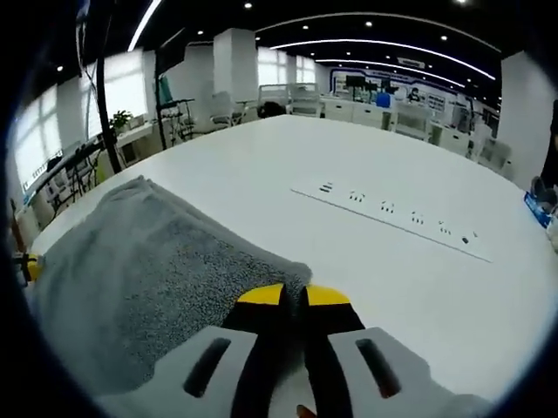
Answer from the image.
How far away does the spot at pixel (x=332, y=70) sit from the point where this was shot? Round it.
5.33 metres
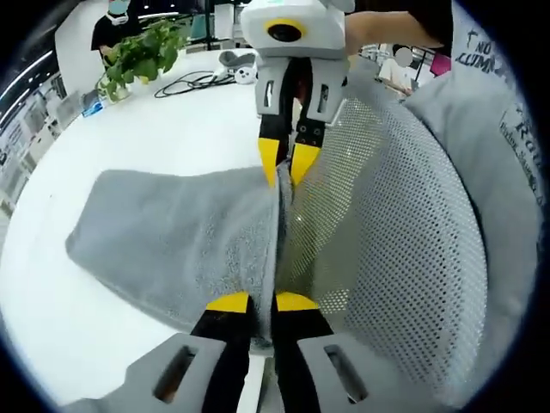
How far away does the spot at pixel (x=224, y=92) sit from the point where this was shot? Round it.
0.45 metres
